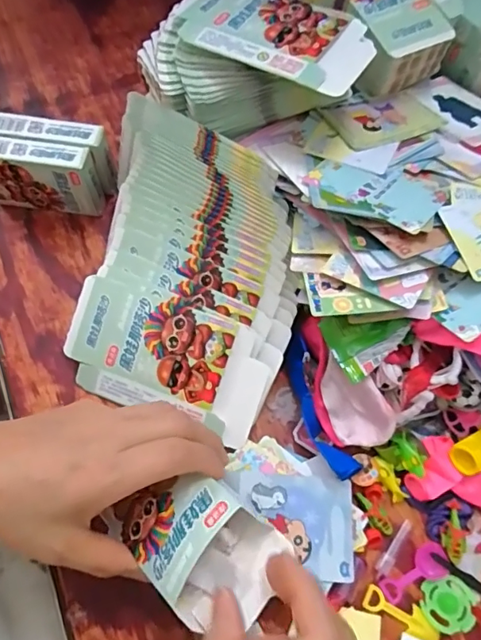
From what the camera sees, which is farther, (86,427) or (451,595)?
(451,595)

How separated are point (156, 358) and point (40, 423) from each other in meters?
0.095

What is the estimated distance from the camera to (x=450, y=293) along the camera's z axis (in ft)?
1.084

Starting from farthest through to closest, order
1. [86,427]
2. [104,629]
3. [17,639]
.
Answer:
[17,639] → [104,629] → [86,427]

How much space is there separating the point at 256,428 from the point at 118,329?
0.406ft

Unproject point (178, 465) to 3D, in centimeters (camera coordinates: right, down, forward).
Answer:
(-3.4, 7.9, 27.4)

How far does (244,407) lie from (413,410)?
11.3 centimetres

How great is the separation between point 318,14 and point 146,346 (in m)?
0.274

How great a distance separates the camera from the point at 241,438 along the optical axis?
1.170 feet

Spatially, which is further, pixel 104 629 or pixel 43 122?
pixel 43 122

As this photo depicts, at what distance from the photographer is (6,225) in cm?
42.0

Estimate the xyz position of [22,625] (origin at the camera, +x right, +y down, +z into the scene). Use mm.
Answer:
(-156, 218, 356)

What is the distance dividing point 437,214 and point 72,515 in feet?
0.956

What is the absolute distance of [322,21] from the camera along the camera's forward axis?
36.1 centimetres

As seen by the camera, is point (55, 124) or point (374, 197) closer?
point (374, 197)

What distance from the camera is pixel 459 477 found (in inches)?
13.41

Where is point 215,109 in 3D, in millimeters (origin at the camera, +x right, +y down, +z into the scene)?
(-19, -157, 371)

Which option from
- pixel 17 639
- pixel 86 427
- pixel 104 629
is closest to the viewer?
pixel 86 427

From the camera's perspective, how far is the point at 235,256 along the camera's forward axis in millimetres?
357

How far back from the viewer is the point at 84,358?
0.366 metres

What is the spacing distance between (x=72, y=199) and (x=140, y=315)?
0.127 metres

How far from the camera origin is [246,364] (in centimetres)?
35.3

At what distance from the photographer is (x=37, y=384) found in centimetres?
37.0
